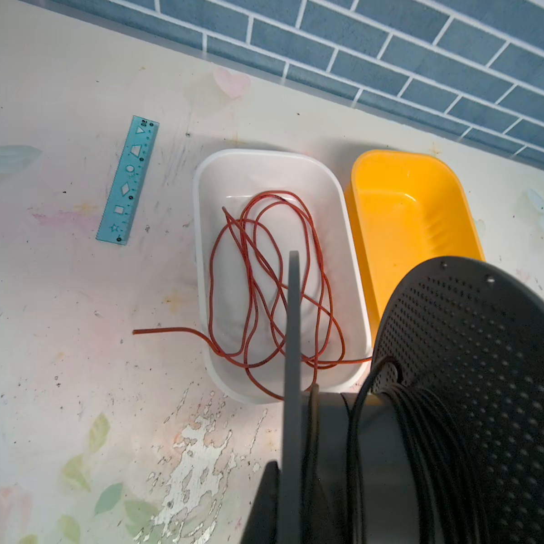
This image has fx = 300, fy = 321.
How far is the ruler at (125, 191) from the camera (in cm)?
37.3
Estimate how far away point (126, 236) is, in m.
0.336
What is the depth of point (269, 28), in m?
0.428
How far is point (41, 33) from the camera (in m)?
0.378
